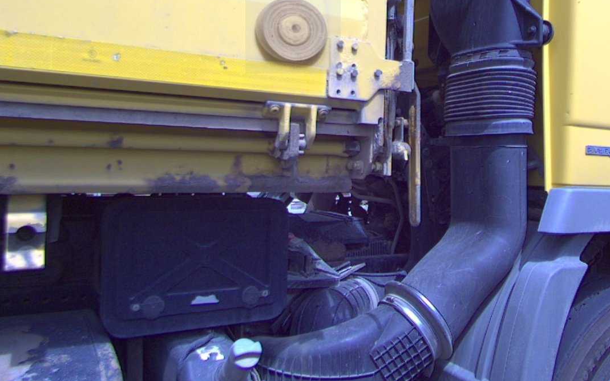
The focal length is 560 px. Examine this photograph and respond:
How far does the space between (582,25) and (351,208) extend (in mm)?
1674

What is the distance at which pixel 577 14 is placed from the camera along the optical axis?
1.38 meters

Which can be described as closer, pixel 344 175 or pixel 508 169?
pixel 508 169

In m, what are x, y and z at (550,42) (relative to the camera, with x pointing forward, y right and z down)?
(1.45, 0.67, -0.38)

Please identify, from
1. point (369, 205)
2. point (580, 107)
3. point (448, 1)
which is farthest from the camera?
point (369, 205)

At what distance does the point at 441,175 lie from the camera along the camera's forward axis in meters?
1.78

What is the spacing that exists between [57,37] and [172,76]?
260 millimetres

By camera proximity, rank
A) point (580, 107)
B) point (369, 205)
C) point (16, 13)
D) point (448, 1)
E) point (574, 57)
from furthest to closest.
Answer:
point (369, 205) → point (448, 1) → point (574, 57) → point (580, 107) → point (16, 13)

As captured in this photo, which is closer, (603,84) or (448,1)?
(603,84)

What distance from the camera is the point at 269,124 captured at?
3.94 feet

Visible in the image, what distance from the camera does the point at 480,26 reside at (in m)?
1.61

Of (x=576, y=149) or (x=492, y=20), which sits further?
(x=492, y=20)

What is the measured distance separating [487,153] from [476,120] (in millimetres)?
113

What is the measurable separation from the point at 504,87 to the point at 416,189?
0.65m

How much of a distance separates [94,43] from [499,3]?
1.13 meters

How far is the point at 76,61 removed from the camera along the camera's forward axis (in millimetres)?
1295

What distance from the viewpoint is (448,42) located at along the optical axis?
1714mm

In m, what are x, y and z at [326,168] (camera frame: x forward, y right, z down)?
(3.00, 0.12, -0.12)

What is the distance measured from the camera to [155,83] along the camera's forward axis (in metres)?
1.38

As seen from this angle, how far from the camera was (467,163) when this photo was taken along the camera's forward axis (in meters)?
1.70

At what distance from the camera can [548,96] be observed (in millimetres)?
1432

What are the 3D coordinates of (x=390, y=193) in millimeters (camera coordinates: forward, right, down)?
(2435, 379, 10)

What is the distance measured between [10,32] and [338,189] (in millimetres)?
1890
